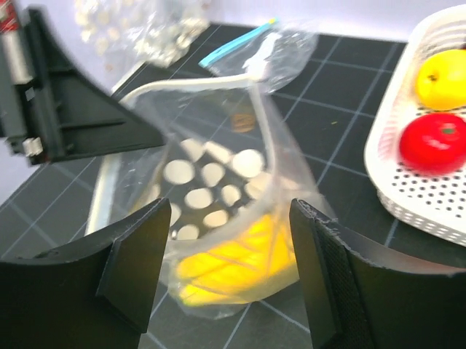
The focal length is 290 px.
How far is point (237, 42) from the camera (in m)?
0.60
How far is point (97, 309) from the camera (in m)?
0.07
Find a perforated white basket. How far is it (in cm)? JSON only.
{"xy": [423, 209], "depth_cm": 26.7}
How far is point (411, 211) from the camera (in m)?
0.27
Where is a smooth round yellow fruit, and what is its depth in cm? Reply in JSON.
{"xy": [440, 81], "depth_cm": 37.2}
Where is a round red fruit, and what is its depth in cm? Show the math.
Pixel: (432, 142)
Edges: (432, 113), (432, 174)
Apparent size = 174 − 113 = 61 px
Physical size ≈ 7.3 cm
Depth = focal length × physical size ÷ apparent size = 290 × 7.3 ÷ 61 = 34.7 cm
